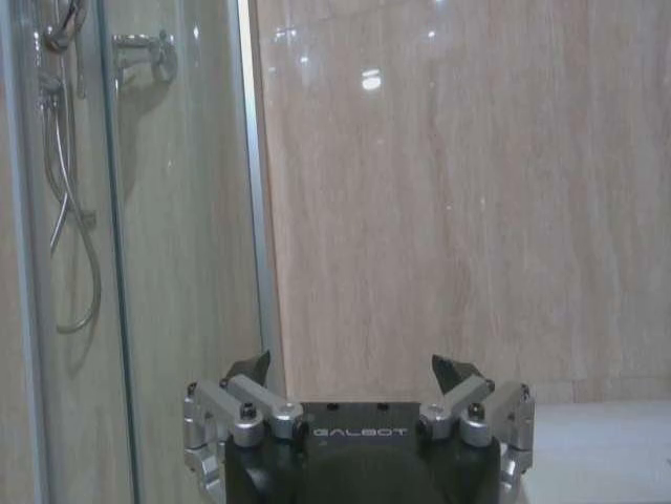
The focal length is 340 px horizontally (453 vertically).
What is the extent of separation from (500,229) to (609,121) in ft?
0.80

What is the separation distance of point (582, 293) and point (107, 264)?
761 mm

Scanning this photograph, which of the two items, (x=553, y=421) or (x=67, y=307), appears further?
(x=553, y=421)

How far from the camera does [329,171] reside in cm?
70.7

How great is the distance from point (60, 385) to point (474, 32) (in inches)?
29.83

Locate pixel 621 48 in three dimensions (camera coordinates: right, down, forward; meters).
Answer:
(0.519, -0.287, 0.623)

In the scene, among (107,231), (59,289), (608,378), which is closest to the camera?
(59,289)

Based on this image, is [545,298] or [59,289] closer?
[59,289]

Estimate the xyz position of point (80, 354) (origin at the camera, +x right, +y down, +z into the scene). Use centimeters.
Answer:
(-26.4, 7.4, 34.5)

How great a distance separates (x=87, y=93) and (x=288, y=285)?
0.44 meters

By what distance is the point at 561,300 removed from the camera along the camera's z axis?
641 mm

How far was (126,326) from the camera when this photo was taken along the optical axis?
39.6cm

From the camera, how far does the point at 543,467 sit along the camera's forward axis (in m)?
0.44

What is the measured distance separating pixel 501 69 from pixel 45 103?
0.70 metres

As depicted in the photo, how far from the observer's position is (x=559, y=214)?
640 millimetres

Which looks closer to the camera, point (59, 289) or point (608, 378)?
point (59, 289)

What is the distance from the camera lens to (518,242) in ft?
2.14

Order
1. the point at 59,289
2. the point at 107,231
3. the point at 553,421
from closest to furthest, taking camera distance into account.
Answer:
the point at 59,289 < the point at 107,231 < the point at 553,421

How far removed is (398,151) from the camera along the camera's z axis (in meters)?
0.69

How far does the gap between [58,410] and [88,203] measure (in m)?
0.16

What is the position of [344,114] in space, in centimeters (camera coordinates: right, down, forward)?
(1.0, -21.9, 70.1)

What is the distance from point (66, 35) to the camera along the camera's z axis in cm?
33.4

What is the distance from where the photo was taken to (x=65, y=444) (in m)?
0.33
